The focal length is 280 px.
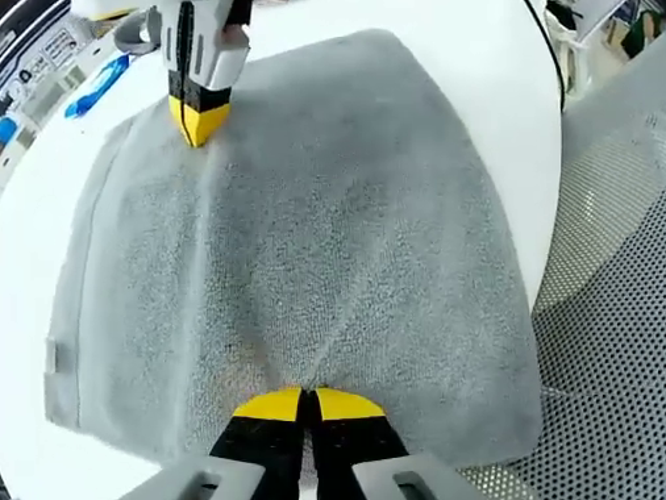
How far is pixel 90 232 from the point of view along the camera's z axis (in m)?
0.178

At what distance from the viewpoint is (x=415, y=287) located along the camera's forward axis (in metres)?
0.125

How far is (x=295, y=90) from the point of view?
192mm

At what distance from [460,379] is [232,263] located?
0.420ft

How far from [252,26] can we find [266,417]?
18.35 inches

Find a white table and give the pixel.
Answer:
(26, 284)

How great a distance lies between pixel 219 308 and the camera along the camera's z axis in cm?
13.2

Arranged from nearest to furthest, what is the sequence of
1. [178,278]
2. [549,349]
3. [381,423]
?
[381,423] < [549,349] < [178,278]

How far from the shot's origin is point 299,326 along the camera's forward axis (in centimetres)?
12.6

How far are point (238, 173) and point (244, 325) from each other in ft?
0.314

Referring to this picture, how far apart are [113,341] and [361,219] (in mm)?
178

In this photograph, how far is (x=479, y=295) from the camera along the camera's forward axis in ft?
0.390

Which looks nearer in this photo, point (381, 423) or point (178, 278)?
point (381, 423)

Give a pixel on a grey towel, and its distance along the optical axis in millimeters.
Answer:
(303, 232), 145 millimeters

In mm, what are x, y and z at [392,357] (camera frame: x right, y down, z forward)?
(27, 47, 115)

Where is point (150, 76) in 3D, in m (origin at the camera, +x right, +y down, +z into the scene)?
(-0.282, -0.281, 0.306)

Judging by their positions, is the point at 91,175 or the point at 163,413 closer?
the point at 163,413

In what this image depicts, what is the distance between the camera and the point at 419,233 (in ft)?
0.445

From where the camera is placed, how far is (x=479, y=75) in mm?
195
